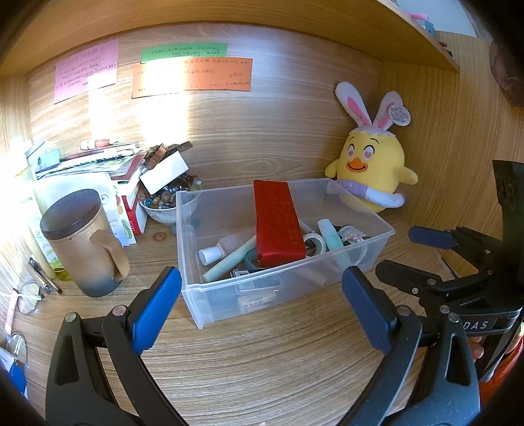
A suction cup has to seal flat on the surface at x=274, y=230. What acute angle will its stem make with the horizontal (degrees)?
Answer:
75°
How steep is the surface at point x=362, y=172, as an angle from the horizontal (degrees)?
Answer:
65°
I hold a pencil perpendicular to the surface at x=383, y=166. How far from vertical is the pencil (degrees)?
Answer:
66°
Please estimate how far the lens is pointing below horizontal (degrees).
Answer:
34°
